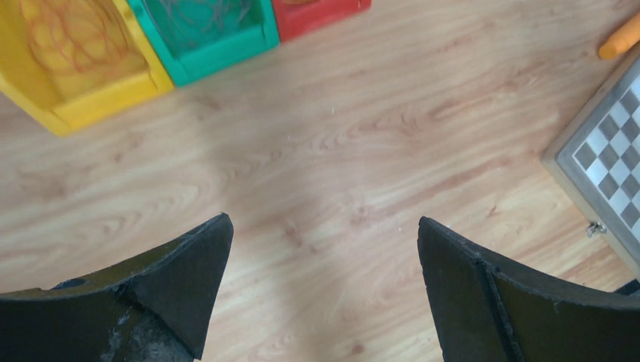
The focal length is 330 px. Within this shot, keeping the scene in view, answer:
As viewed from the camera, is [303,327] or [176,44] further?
[303,327]

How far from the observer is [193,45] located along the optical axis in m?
0.363

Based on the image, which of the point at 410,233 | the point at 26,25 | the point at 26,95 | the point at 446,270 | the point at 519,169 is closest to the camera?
the point at 446,270

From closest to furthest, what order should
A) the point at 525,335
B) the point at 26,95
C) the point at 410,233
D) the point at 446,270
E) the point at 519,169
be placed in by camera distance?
the point at 525,335, the point at 446,270, the point at 26,95, the point at 410,233, the point at 519,169

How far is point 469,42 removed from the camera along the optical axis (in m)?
0.451

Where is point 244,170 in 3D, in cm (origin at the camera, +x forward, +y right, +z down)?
(38.3, -9.5, -1.6)

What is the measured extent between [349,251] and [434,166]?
0.533ft

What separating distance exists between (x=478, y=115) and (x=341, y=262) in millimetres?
279

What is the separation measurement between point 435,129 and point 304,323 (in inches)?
11.95

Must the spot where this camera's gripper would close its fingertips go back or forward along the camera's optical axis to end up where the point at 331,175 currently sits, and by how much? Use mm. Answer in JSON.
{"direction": "forward", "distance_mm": 257}

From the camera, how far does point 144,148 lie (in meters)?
0.357

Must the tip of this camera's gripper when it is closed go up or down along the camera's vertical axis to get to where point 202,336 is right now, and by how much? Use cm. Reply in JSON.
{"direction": "down", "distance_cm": 3.7}

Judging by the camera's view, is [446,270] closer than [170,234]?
Yes

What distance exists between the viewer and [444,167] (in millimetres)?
443

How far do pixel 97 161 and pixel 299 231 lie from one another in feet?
0.765

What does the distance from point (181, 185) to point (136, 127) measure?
79mm

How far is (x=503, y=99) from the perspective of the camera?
1.523 feet

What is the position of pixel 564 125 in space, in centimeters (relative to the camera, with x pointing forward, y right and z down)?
(49.0, 36.3, -8.9)

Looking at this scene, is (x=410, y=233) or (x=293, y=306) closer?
(x=293, y=306)

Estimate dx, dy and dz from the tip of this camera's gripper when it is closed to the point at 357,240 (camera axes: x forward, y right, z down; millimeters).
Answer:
(265, 41, 55)

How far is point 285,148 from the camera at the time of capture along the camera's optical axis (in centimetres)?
39.3

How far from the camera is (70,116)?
305mm

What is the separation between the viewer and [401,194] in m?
0.429

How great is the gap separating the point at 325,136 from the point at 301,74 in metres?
0.081

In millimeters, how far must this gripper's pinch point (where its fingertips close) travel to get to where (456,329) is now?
69

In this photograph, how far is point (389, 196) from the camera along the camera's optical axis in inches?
16.73

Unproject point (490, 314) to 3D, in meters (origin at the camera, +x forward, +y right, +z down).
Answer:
(0.084, 0.043, 0.034)
